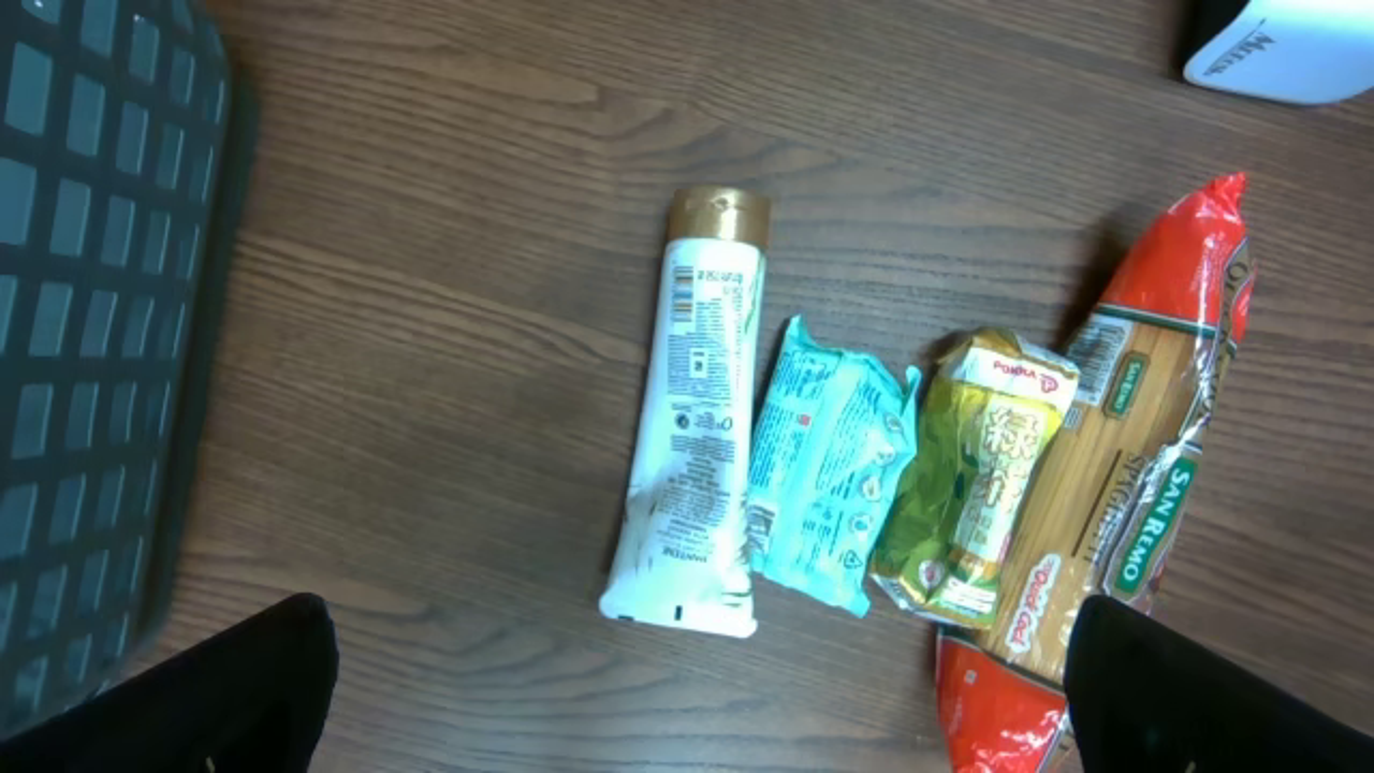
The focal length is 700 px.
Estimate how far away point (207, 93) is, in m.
0.304
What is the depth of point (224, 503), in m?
0.365
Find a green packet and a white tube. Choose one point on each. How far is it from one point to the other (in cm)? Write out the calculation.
Green packet: pixel (831, 454), depth ≈ 34.2 cm
White tube: pixel (679, 570), depth ≈ 32.9 cm
Gap in the image plane ≈ 9.2 cm
Depth gap = 34.2 - 32.9 = 1.3 cm
Straight-line distance = √(gap in the image plane² + depth gap²) = √(9.2² + 1.3²) = 9.3 cm
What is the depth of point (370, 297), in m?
0.365
